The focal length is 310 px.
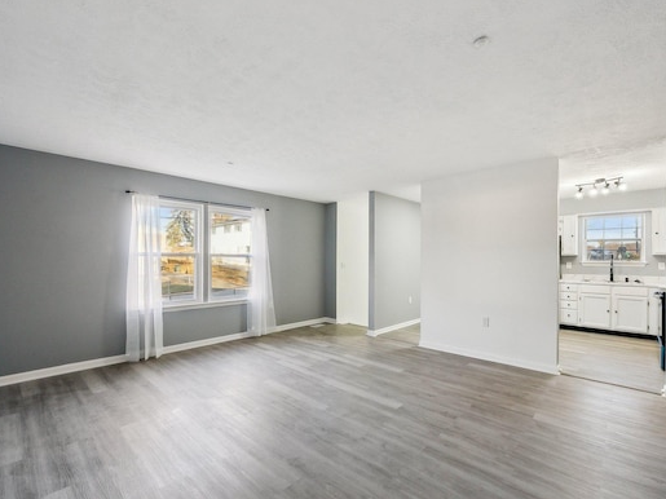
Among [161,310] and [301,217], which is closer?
[161,310]

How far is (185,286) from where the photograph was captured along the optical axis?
499 centimetres

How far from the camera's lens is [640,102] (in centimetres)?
224

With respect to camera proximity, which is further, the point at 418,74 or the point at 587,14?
the point at 418,74

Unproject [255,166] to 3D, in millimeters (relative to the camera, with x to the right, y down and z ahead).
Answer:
(-976, -1072, 4161)

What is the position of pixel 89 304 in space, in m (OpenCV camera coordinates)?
(-2.97, 0.69, 4.08)

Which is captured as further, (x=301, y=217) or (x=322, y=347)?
(x=301, y=217)

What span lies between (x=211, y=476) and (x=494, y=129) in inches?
138

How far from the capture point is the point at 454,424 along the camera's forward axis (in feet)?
7.80

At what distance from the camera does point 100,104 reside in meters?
2.66

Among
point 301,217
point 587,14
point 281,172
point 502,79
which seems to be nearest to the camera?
point 587,14

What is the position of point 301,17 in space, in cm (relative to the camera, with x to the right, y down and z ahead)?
(-15, -118, 164)

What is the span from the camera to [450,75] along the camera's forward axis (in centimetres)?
204

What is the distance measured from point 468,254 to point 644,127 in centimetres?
217

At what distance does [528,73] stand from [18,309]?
530 centimetres

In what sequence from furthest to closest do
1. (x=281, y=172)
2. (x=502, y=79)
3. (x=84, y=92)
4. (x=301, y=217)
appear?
(x=301, y=217)
(x=281, y=172)
(x=84, y=92)
(x=502, y=79)

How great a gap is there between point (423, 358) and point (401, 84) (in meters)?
3.31

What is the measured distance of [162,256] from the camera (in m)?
4.71

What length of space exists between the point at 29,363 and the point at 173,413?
7.11ft

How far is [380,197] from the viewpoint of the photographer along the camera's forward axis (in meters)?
5.59

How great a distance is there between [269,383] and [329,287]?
11.2 ft

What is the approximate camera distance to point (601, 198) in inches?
218

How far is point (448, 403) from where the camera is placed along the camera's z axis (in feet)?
8.97
